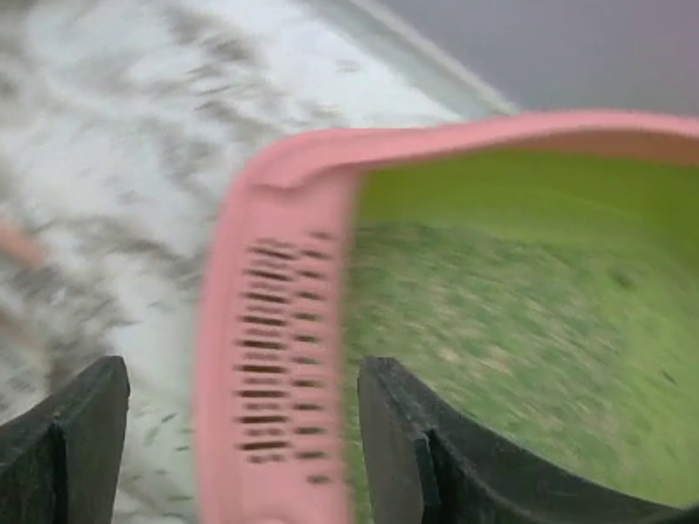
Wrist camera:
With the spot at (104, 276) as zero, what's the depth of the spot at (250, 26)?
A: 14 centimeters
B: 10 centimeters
B
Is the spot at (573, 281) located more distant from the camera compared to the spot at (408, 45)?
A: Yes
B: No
B
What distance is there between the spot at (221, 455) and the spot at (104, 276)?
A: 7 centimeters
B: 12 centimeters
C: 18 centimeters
C
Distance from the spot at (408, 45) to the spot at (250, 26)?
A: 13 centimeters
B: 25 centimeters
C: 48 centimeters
A
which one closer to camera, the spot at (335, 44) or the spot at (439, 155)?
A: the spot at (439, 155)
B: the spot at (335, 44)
A
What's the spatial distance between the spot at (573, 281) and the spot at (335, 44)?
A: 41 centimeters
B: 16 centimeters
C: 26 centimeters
C
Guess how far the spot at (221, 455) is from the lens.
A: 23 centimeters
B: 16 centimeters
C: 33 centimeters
C
